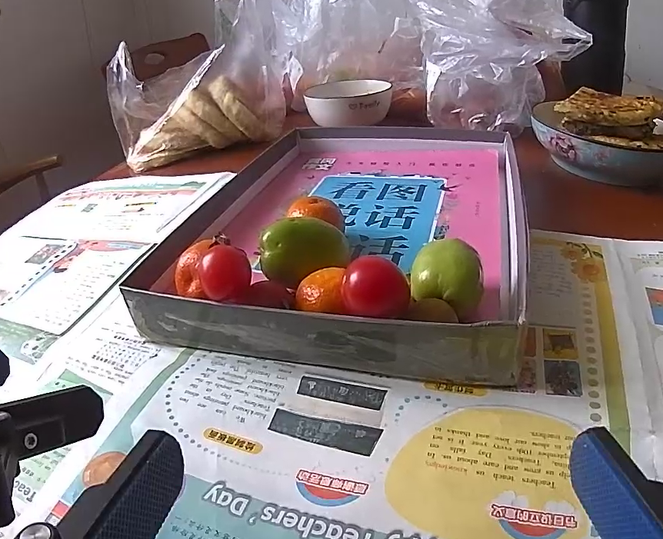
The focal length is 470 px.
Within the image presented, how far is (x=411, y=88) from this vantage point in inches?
24.15

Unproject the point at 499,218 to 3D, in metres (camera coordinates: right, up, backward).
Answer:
(0.126, 0.039, -0.340)

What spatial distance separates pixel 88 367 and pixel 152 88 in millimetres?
396

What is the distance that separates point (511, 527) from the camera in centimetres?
15.3

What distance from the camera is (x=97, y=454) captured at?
20.4 cm

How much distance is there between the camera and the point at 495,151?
43.9cm

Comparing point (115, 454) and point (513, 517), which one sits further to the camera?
point (115, 454)

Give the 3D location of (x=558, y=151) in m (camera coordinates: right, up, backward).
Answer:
(0.221, 0.120, -0.418)

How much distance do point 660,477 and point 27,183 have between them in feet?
4.130

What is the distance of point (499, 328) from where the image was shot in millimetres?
194

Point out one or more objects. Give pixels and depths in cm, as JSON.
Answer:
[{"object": "tomato", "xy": [375, 286], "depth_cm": 21.0}, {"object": "orange", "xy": [321, 290], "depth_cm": 23.4}, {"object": "green fruit", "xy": [302, 251], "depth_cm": 26.4}]

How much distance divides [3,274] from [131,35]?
48.49 inches

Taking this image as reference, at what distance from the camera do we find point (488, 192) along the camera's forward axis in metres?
0.382

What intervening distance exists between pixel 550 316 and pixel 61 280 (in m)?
0.379

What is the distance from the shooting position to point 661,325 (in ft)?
0.770

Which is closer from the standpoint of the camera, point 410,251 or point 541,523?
point 541,523

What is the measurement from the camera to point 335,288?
23.3cm

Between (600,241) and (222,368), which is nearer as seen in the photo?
(222,368)
